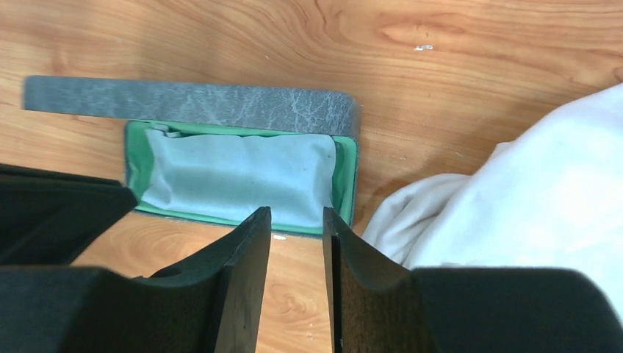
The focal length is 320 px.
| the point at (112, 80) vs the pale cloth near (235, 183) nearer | The point at (112, 80). |
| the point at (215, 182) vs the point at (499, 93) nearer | The point at (499, 93). |
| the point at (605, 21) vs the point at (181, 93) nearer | The point at (181, 93). |
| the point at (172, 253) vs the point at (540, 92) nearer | The point at (540, 92). |
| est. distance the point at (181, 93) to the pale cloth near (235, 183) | 9.1 cm. |
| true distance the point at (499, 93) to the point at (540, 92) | 2.1 cm. |
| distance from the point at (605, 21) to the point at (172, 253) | 30.6 cm. |
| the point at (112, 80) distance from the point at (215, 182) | 9.4 cm. |
